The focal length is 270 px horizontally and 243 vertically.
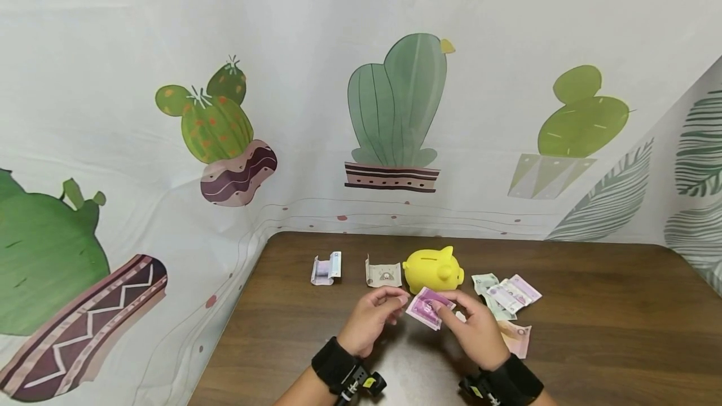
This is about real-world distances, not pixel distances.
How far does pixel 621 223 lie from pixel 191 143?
0.868 metres

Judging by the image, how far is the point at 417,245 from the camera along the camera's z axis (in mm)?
691

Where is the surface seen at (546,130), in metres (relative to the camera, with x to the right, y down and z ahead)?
(0.293, -0.132, 0.439)

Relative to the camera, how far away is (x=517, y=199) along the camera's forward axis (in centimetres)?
56.9

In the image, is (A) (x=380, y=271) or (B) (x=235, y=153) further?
(A) (x=380, y=271)

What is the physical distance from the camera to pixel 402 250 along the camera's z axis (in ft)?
2.201

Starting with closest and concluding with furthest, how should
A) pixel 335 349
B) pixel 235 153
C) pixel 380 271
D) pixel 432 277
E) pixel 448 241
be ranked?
pixel 335 349
pixel 235 153
pixel 432 277
pixel 380 271
pixel 448 241

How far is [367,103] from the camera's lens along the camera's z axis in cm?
43.8

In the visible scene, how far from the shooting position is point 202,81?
1.183 ft

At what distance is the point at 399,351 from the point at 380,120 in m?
0.464

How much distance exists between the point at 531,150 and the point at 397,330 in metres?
0.450

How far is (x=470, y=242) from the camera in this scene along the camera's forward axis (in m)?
0.687

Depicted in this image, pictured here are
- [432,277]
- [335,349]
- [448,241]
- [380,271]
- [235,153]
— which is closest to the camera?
[335,349]

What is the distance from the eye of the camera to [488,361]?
371mm

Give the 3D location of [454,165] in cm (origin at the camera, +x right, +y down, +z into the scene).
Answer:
(16.7, -8.0, 51.6)

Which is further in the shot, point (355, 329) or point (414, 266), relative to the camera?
point (414, 266)

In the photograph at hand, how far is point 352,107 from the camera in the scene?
0.448m

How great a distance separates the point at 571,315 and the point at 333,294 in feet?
1.558

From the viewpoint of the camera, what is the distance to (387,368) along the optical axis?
1.573 feet

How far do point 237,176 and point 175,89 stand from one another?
173 mm

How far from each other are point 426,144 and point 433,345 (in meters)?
0.413

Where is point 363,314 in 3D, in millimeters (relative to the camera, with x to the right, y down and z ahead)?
(-5, 192, 419)

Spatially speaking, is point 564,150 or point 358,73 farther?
point 564,150
